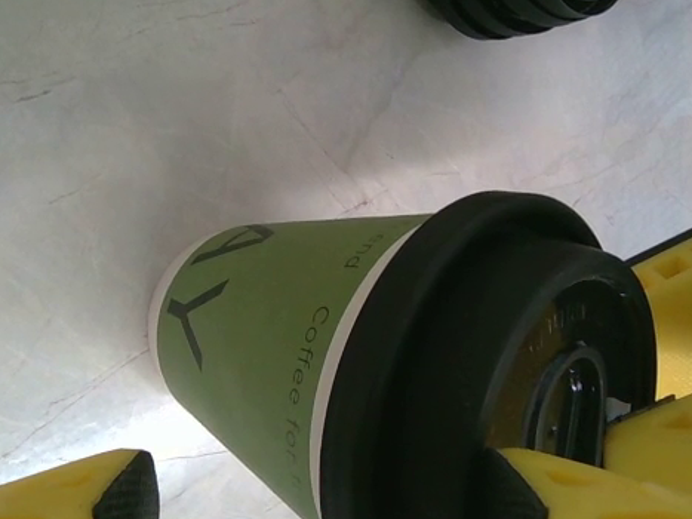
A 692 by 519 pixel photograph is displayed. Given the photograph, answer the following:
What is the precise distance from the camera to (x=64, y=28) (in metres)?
0.151

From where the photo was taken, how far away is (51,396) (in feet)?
0.522

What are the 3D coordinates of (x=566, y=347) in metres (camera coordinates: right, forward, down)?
(0.041, 0.111, 0.016)

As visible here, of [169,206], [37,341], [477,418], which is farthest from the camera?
[169,206]

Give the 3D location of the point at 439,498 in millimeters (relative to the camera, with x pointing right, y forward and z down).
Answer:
(14, 90, 37)

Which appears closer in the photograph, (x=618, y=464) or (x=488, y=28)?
(x=618, y=464)

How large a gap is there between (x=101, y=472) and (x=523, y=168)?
0.276 m

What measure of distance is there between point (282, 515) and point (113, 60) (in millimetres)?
173

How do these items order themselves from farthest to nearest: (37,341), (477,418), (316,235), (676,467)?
(37,341), (316,235), (676,467), (477,418)

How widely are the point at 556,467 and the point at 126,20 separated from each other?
156 millimetres

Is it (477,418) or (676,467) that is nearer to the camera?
(477,418)

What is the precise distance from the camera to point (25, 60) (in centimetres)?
14.5

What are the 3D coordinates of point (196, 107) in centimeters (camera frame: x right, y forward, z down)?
(-4.7, 18.0, -4.8)

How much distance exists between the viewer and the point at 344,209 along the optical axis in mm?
227

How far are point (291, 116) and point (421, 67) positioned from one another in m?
0.074

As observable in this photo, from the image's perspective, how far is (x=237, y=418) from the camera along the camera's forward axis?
12.5 centimetres

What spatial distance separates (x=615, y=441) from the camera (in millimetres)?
122

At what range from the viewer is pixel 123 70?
0.163 metres

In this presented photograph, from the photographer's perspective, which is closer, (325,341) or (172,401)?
(325,341)

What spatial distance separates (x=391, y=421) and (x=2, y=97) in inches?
4.97

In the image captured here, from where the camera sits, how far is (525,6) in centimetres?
21.4

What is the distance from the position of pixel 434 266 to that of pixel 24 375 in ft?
0.396

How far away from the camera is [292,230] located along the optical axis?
5.74 inches
